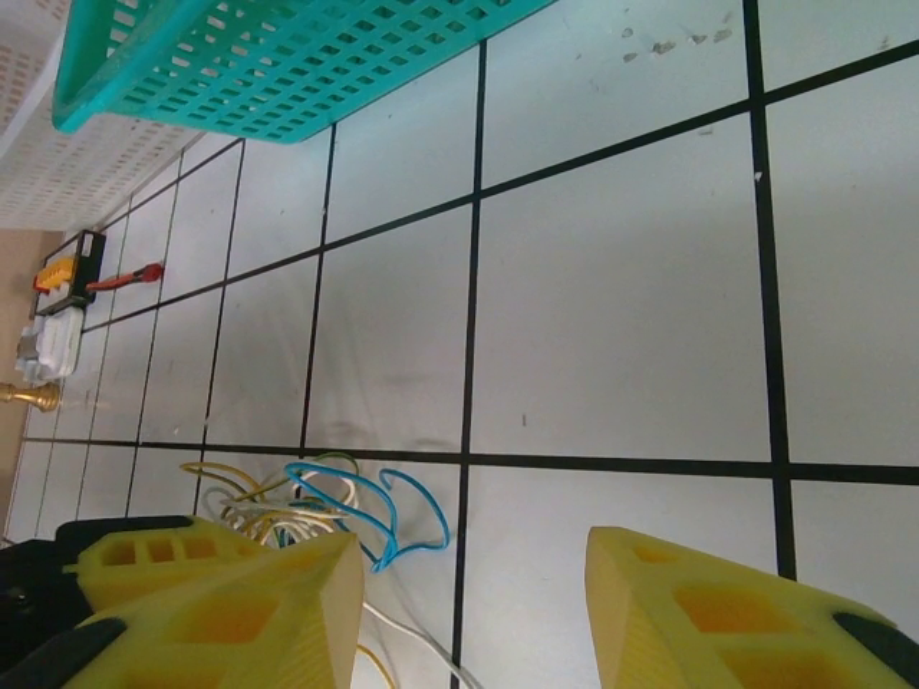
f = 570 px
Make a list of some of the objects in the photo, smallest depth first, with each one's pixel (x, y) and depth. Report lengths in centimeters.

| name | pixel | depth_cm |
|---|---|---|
| blue cable | [391, 550] | 21.2 |
| teal plastic basket | [276, 71] | 23.1 |
| white plastic basket | [50, 180] | 41.6 |
| yellow plastic object | [63, 270] | 51.4 |
| white plastic container | [58, 336] | 51.4 |
| brass candlestick | [45, 398] | 52.7 |

